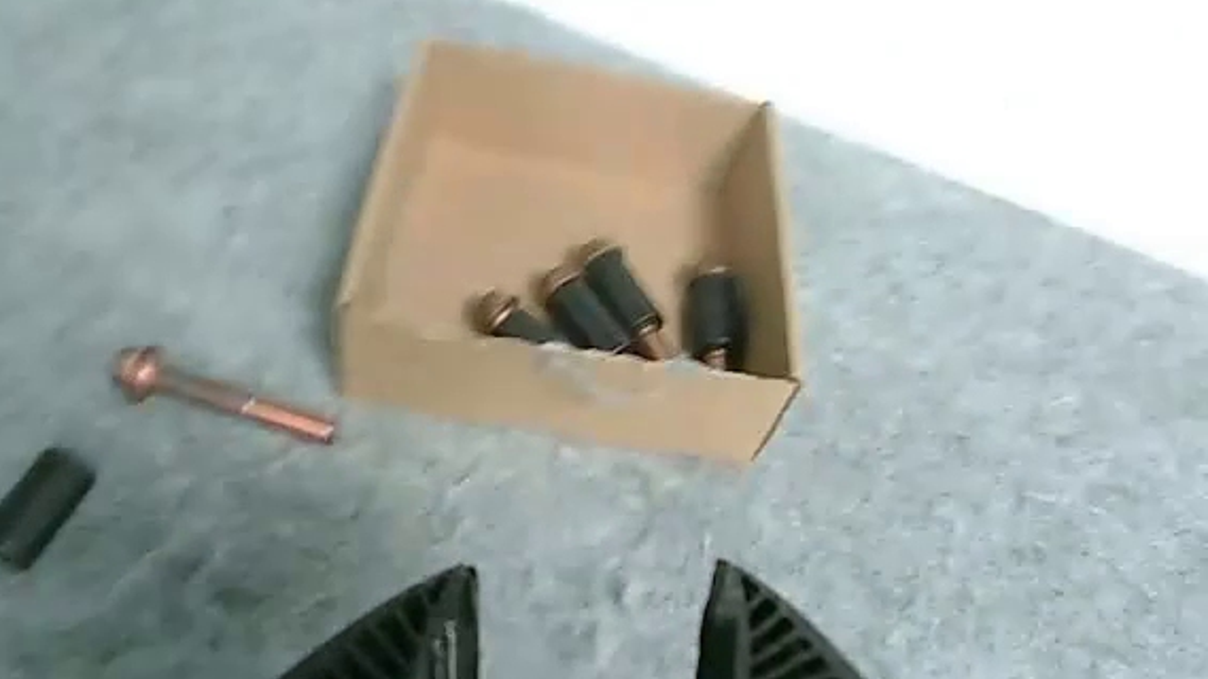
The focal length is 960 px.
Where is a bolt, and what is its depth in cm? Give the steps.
Pixel: (211, 395)
Endpoints: (115, 367), (311, 411)
Apparent span = sqrt((311 - 115)**2 + (411 - 367)**2) = 201 px
True span ~ 6.3 cm
Distance from the camera = focal length * true span / apparent span = 960 * 6.3 / 201 = 30.1 cm
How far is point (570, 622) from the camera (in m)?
0.291
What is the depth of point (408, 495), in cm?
30.9
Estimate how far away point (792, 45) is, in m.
0.463
